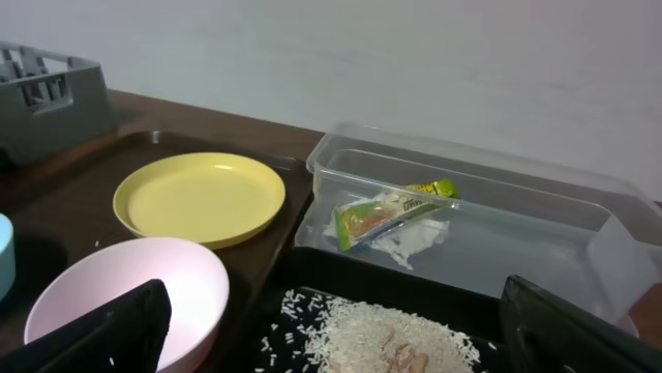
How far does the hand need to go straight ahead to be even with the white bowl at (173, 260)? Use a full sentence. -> Only counting the approach direction, the white bowl at (173, 260) is forward of the fingertip plane by 14.8 centimetres.
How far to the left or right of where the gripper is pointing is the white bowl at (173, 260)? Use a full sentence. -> The lateral shift required before the jaws line up with the white bowl at (173, 260) is 12.6 centimetres to the left.
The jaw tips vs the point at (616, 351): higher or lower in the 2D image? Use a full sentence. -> In the 2D image, the jaw tips appear higher than the point at (616, 351).
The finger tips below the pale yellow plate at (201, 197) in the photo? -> Yes.
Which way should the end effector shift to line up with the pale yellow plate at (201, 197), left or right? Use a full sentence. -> The side of the gripper that the pale yellow plate at (201, 197) is on is the left.
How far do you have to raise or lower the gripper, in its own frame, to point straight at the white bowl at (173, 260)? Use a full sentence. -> The up/down move of the end effector in its own frame that lines it up with the white bowl at (173, 260) is 9.7 centimetres down.
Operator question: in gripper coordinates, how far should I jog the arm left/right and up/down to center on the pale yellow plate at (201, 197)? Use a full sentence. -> To line the gripper up with the pale yellow plate at (201, 197) in its own frame, it should move 15.4 centimetres to the left and 10.9 centimetres down.
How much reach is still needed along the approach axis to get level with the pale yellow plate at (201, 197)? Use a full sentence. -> The pale yellow plate at (201, 197) lies ahead of the gripper tips, along the gripper axis, by 28.6 centimetres.
